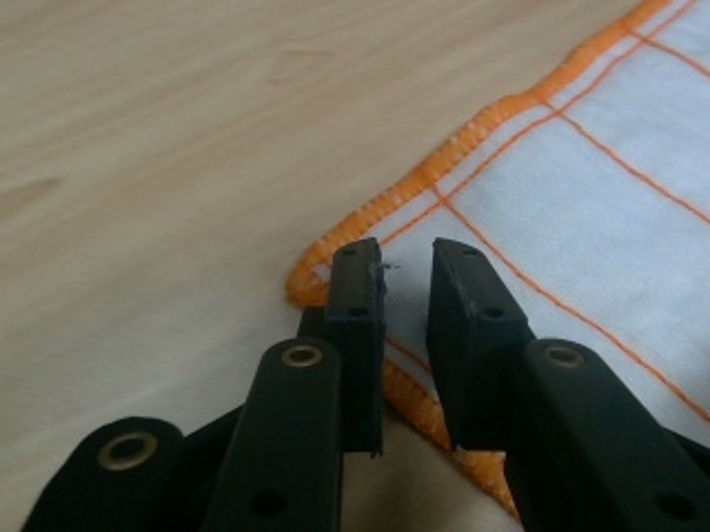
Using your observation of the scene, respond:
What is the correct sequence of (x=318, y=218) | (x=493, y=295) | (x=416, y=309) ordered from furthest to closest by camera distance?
1. (x=318, y=218)
2. (x=416, y=309)
3. (x=493, y=295)

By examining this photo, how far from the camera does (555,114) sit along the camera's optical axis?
13.8 cm

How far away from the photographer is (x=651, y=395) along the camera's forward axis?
0.346 feet

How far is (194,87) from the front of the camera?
0.14 metres

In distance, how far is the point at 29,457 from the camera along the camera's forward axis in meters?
0.10

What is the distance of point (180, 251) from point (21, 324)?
3.9 cm

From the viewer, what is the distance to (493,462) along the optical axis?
0.323ft

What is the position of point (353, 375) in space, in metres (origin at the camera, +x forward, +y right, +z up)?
(0.076, 0.000, -0.017)

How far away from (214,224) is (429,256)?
0.180 ft

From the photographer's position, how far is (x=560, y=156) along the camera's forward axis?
0.432ft

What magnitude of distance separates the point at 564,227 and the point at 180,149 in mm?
104

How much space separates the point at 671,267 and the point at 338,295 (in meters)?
0.09

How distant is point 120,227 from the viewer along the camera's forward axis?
0.400ft

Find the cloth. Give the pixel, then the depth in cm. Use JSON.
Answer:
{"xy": [666, 142], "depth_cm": 13.4}

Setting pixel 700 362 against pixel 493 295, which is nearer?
pixel 493 295

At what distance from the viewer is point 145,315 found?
0.368 feet

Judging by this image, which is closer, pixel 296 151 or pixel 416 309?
pixel 416 309

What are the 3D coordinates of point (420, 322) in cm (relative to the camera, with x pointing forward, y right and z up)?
(10.0, 1.4, -1.2)
